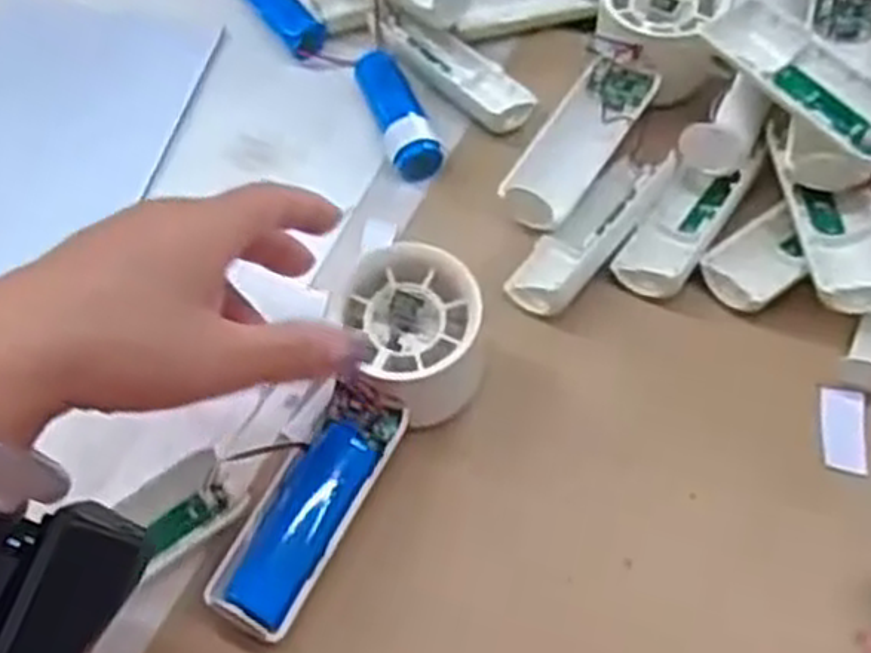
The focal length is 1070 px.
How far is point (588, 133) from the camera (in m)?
0.47
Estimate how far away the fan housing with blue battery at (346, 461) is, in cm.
40.5
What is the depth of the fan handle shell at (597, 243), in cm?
46.4
